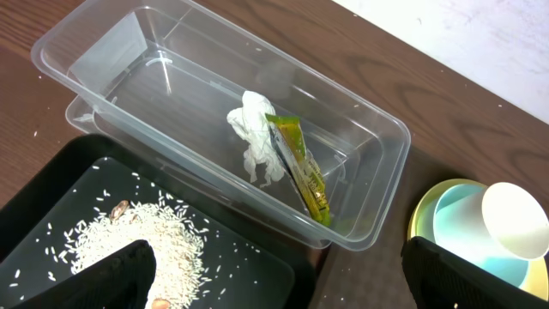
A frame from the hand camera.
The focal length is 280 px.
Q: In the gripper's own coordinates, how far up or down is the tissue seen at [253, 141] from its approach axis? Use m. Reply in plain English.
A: For the arm to point straight at the tissue seen at [253, 141], its up/down shift in the gripper's own frame is 0.049 m down.
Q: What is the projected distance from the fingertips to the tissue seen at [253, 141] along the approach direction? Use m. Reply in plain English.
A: Projected onto the approach axis, the distance from the fingertips to the tissue seen at [253, 141] comes to 0.212 m.
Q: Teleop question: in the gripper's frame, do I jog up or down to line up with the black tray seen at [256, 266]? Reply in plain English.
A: In the gripper's own frame, the vertical direction toward the black tray seen at [256, 266] is down.
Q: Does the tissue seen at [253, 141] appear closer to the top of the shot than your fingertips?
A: Yes.
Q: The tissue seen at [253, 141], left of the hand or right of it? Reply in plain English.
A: From the hand's current position, the tissue seen at [253, 141] is to the left.
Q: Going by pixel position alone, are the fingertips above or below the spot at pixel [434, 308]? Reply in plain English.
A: The fingertips appear above the spot at pixel [434, 308] in the photo.
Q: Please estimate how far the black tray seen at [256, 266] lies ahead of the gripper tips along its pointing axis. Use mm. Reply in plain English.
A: Ignoring sideways offset, the black tray seen at [256, 266] is ahead of the fingertips along the gripper's axis by 141 mm.
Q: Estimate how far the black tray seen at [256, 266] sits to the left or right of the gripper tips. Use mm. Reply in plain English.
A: Measured sideways from the fingers, the position of the black tray seen at [256, 266] is 20 mm to the left.
